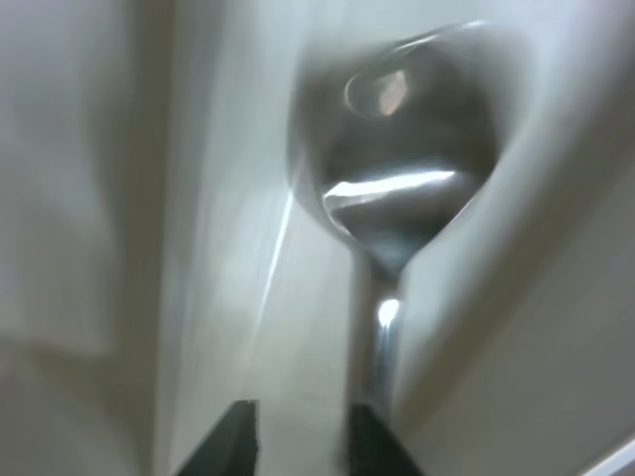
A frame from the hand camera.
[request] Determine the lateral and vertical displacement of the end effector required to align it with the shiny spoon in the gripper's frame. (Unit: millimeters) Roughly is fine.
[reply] right: 27 mm, then up: 46 mm
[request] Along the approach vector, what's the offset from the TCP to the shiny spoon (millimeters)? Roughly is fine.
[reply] 42 mm
